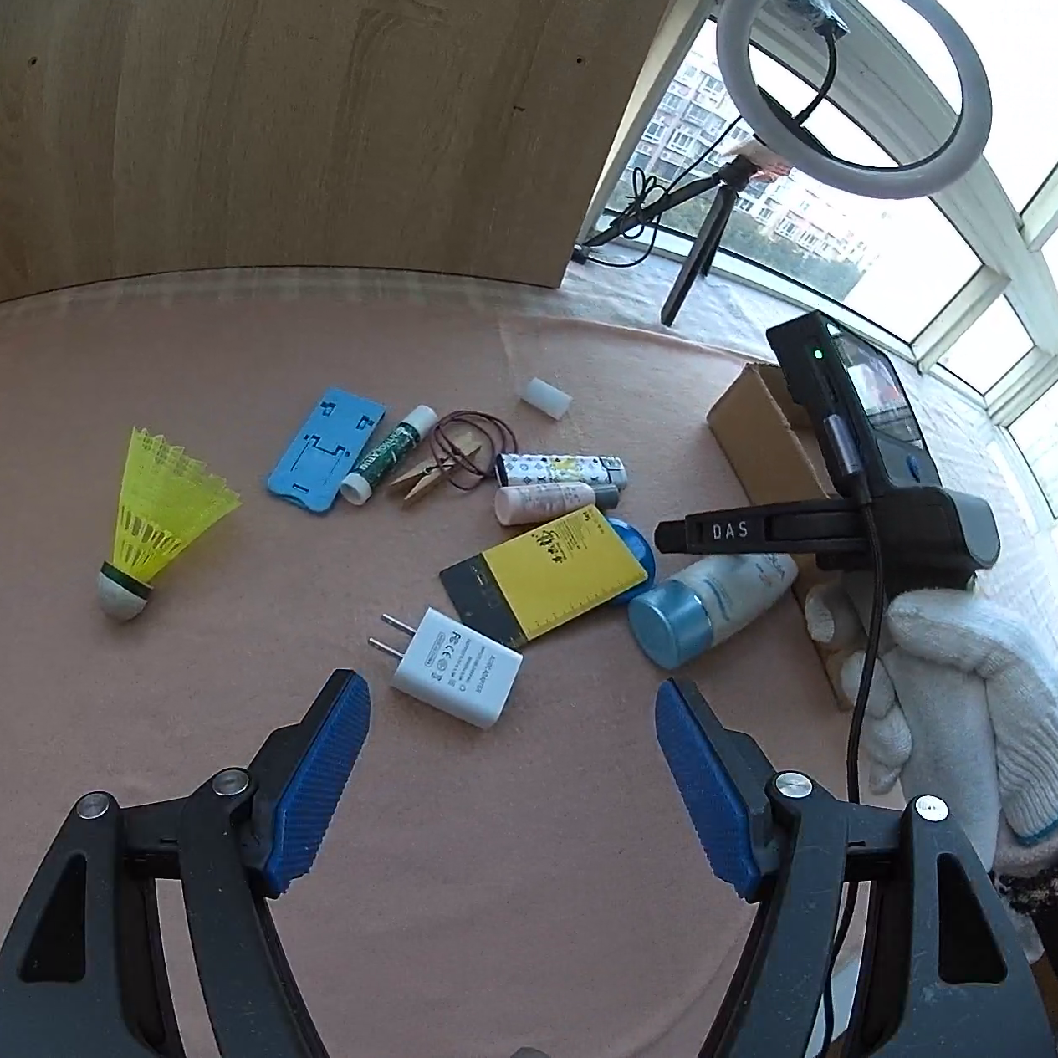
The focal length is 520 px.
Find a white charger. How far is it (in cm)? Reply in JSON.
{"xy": [452, 667], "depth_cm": 20.7}
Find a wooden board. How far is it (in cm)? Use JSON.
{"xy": [410, 153], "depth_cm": 29.1}
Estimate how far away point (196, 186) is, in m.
0.251
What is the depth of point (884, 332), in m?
0.778
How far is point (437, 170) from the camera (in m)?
0.308
